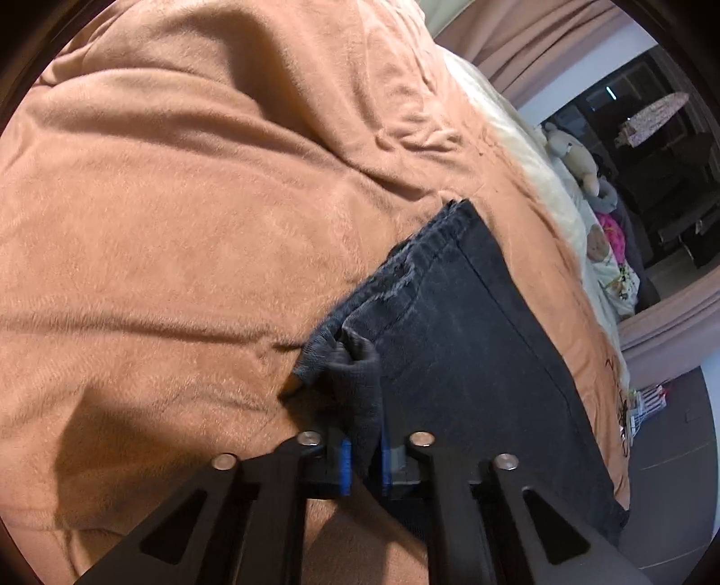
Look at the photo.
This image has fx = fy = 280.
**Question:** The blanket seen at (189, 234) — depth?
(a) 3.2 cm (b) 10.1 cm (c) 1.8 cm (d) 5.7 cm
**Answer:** b

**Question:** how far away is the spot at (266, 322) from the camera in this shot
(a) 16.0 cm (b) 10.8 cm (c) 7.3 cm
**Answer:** b

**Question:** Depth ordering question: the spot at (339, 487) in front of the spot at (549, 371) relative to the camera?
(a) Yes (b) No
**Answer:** a

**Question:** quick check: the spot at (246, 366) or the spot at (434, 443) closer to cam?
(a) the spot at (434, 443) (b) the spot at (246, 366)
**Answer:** a

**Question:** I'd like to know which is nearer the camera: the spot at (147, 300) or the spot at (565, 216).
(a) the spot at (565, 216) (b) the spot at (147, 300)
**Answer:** b

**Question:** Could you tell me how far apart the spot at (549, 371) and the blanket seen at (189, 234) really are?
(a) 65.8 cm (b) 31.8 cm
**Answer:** b

